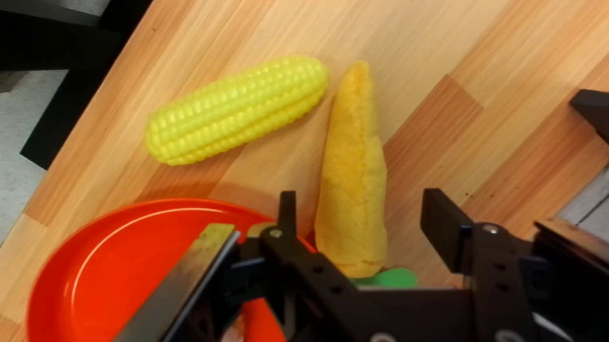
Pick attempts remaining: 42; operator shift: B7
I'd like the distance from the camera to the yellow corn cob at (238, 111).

Around 6.0 inches.

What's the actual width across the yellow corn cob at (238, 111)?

It's about 1.2 inches across.

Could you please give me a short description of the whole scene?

A black gripper is positioned over a wooden surface, close to a tapered yellow-orange object. A toy-like yellow corn cob lies nearby, and a red-orange dish sits at the lower left.

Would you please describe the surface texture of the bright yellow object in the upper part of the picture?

It is covered in rows of small, rounded bumps that look like kernels.

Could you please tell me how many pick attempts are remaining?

42 pick attempts

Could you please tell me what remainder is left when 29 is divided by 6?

The remainder is 5, because 6 times 4 is 24 and 29 minus 24 is 5.

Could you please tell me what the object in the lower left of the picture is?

It is a round, red-orange plate or shallow bowl.

